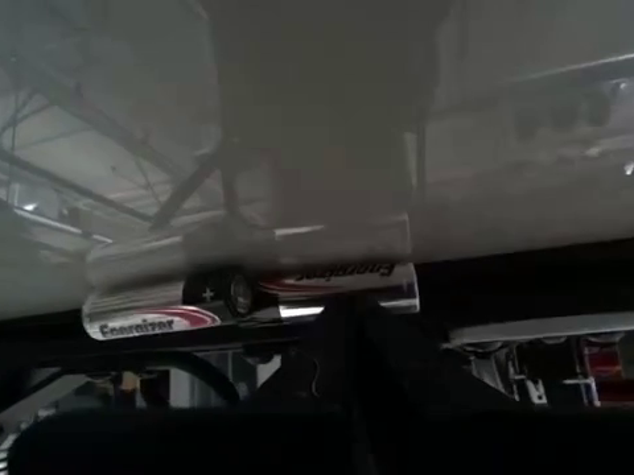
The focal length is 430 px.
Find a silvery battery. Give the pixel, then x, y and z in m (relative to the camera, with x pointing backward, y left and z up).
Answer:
(144, 321), at (-0.124, 0.050, -0.024)

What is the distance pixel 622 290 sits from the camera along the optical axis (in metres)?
0.113

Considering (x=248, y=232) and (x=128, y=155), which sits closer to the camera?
(x=128, y=155)

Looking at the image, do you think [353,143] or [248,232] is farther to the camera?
[248,232]

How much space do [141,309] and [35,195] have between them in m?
0.052

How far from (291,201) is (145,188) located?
0.091 feet

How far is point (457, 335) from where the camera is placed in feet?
0.394

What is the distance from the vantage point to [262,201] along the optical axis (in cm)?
8.6

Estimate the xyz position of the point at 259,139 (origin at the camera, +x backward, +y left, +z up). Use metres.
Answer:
(-0.068, 0.009, 0.015)

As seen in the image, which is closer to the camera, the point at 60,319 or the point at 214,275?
the point at 214,275

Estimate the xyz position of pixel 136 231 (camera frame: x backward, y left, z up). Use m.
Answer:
(-0.096, 0.041, 0.001)

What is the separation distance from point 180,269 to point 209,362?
0.163 feet

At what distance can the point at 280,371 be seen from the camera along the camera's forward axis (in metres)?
0.068

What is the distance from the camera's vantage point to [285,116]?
0.064m

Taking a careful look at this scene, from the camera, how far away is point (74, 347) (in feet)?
0.521

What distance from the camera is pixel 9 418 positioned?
0.553 ft

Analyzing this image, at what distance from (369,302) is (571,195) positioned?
4.7 centimetres

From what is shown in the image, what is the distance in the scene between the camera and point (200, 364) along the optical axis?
0.498 feet
